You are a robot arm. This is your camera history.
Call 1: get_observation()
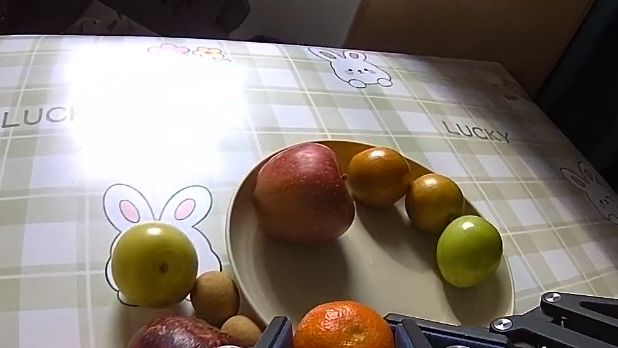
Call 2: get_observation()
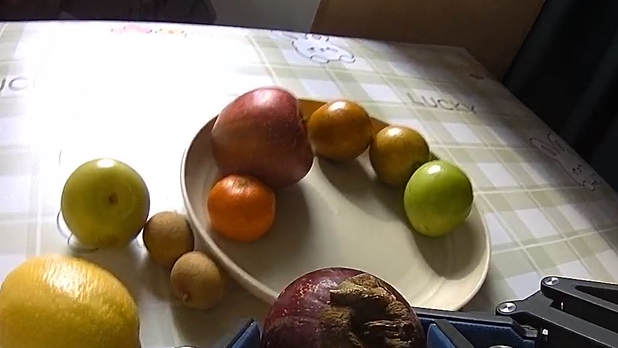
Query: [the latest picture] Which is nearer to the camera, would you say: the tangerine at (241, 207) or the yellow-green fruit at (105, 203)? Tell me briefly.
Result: The yellow-green fruit.
